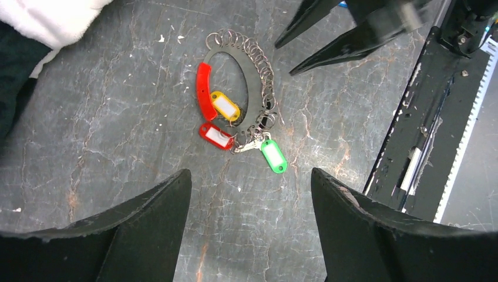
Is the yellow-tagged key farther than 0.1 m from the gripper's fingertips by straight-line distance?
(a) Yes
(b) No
(a) Yes

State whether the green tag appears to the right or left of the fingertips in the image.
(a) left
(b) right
(b) right

